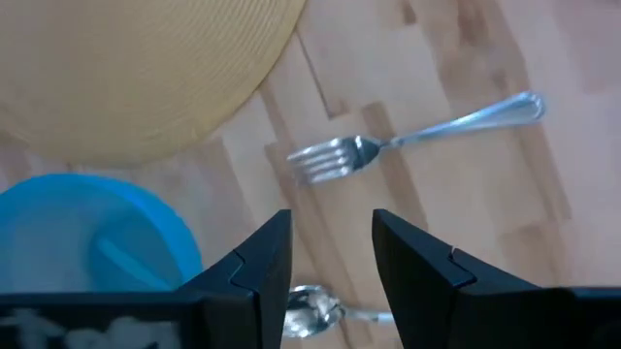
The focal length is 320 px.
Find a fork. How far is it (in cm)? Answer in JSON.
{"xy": [326, 161], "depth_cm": 24.9}
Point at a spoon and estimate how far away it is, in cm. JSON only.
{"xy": [315, 309], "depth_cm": 25.1}
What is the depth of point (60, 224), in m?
0.246
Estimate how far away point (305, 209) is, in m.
0.254
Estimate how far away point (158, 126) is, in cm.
26.1
